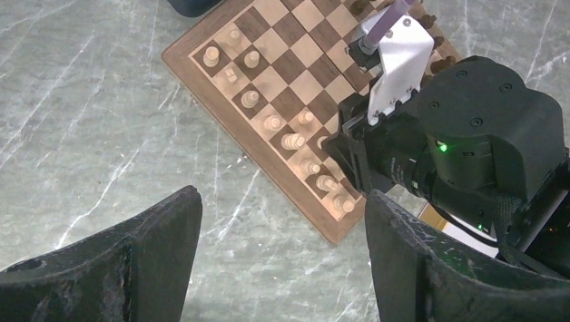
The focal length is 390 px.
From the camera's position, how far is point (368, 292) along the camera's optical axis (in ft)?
1.64

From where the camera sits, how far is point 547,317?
1.78 inches

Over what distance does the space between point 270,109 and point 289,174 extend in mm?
77

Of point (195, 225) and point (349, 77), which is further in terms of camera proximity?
point (349, 77)

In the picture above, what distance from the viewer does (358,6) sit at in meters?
0.45

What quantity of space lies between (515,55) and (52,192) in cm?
61.7

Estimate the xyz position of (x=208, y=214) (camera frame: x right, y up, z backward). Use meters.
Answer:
(-0.087, -0.061, -0.452)

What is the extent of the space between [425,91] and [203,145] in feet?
0.93

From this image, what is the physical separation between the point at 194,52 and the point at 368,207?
0.34 metres

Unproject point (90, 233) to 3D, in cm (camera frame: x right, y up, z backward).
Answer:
(-20.6, -7.7, -42.4)

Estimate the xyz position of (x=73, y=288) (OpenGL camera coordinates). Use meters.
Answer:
(-0.035, -0.021, -0.067)

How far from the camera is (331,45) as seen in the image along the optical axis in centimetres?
45.4

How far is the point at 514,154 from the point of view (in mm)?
194

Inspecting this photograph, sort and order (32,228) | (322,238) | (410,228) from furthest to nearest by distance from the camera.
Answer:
(322,238) > (32,228) > (410,228)

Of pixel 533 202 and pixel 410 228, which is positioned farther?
pixel 533 202

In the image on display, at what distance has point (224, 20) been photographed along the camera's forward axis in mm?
425

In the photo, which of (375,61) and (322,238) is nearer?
(375,61)

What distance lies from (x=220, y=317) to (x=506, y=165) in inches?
14.28

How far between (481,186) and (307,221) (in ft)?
0.88

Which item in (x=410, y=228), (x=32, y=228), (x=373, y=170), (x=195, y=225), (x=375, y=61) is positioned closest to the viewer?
(x=410, y=228)

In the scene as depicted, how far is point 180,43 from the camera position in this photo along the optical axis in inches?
16.37

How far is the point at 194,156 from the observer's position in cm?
44.7

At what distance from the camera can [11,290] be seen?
0.05m
